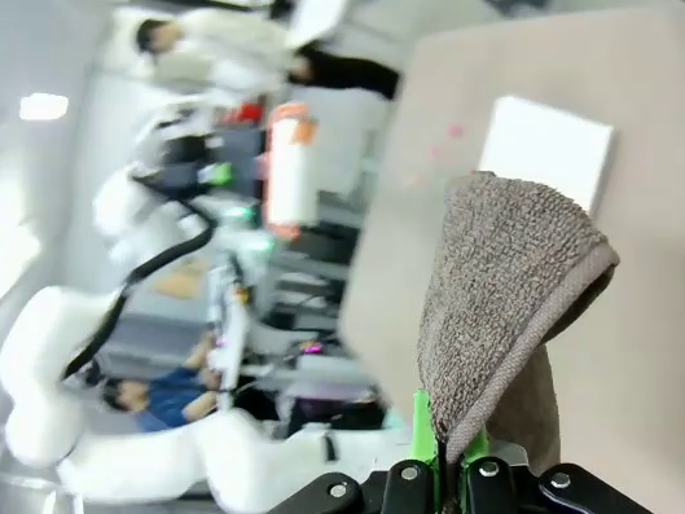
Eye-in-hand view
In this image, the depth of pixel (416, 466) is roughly ten centimetres.
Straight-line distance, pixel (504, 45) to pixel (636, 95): twenty-four centimetres.
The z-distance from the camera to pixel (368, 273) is eighty-three centimetres.
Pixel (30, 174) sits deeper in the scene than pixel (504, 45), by two hundred eighty-five centimetres.
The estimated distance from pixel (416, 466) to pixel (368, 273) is seventy-three centimetres.
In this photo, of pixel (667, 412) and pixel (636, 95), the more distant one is pixel (636, 95).
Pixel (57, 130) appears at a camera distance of three hundred ninety-five centimetres.
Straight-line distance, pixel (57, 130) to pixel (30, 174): seventy-six centimetres.
